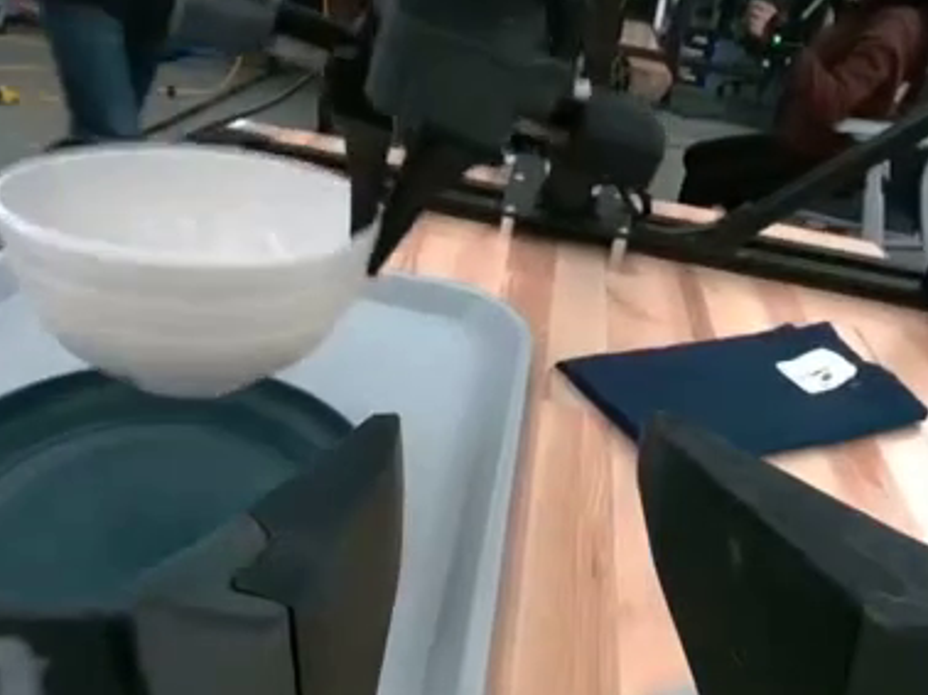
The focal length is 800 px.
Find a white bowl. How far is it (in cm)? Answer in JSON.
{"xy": [180, 264], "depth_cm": 25.4}
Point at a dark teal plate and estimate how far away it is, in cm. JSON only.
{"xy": [99, 512], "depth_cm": 34.5}
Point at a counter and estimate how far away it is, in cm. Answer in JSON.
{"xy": [600, 369], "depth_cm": 53.6}
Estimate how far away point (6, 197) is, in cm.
27.5
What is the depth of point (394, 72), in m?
0.236
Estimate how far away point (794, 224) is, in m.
0.885
